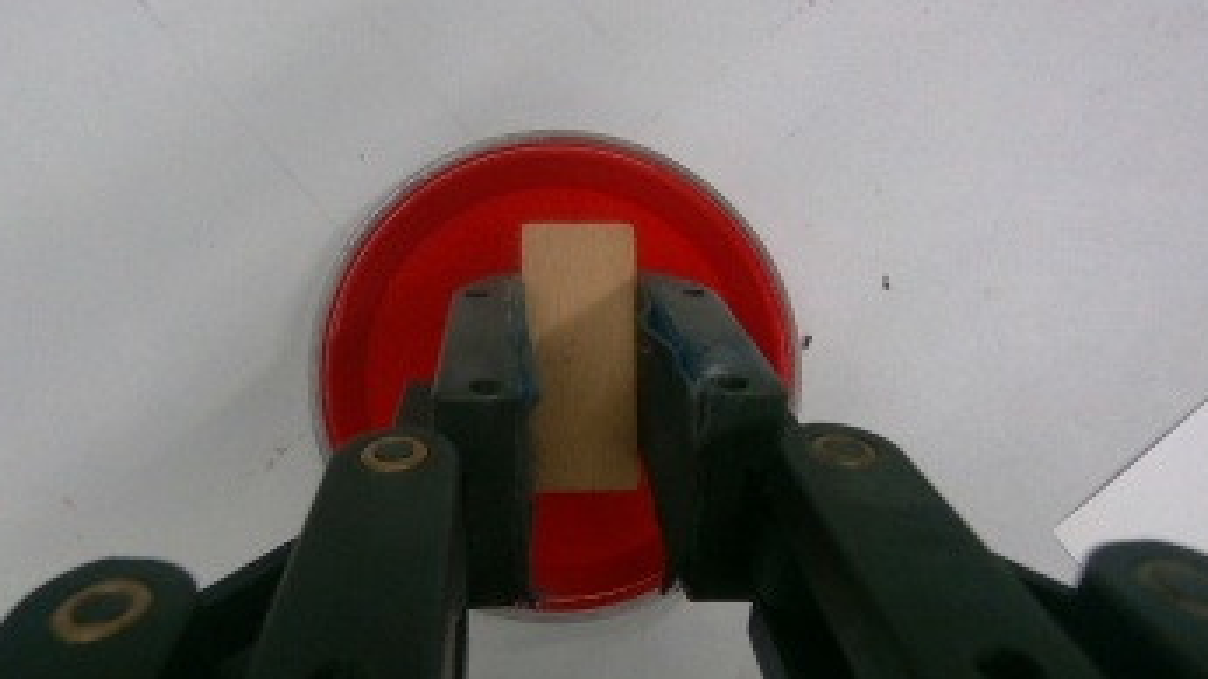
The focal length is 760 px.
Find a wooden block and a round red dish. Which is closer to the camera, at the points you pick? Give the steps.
Wooden block: at (579, 257), depth ≈ 10.3 cm
Round red dish: at (439, 239), depth ≈ 12.4 cm
Depths: 10.3 < 12.4
Answer: wooden block
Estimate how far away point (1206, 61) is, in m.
0.137
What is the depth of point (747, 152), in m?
0.137
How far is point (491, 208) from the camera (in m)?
0.124
